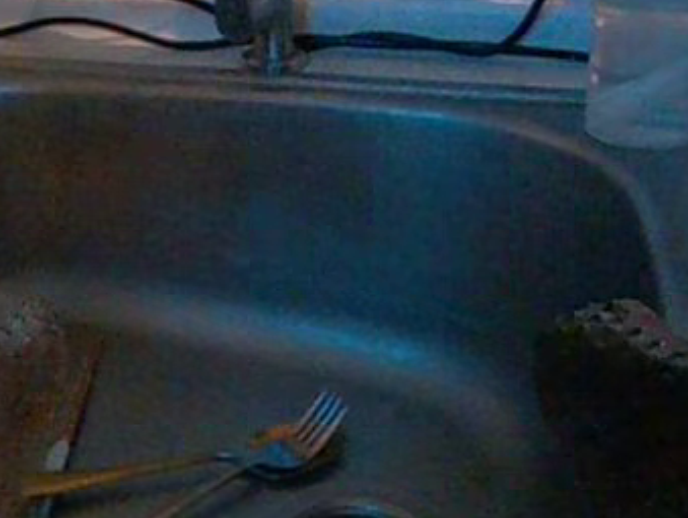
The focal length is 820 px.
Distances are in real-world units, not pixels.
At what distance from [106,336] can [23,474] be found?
482 mm

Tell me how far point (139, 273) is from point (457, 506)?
260mm

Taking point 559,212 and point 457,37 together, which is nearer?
point 559,212

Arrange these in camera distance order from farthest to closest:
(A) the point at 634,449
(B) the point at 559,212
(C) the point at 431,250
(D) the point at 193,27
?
(D) the point at 193,27 > (C) the point at 431,250 > (B) the point at 559,212 > (A) the point at 634,449

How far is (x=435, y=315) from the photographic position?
49.7 cm

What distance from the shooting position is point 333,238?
50.6cm

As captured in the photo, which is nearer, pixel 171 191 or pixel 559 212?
pixel 559 212

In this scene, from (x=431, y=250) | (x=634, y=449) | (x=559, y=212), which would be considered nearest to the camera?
(x=634, y=449)

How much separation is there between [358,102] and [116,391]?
235 millimetres

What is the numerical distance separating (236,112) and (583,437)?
0.423 m

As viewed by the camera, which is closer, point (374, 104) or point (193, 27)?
point (374, 104)

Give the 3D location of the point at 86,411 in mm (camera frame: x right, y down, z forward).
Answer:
(-162, 95, 497)

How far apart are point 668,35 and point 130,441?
35.8cm

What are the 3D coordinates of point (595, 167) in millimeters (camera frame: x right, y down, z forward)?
(119, -44, 406)

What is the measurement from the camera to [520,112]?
17.92 inches

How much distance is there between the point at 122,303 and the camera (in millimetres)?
558

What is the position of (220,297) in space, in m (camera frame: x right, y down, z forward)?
(-0.085, 0.026, 0.546)

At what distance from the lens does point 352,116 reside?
18.68 inches

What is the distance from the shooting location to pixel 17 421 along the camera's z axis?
84 millimetres

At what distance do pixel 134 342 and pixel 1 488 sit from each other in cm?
48.0

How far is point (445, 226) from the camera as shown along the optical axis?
473 mm

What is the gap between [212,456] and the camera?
466 mm

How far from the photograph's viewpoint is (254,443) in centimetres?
47.3
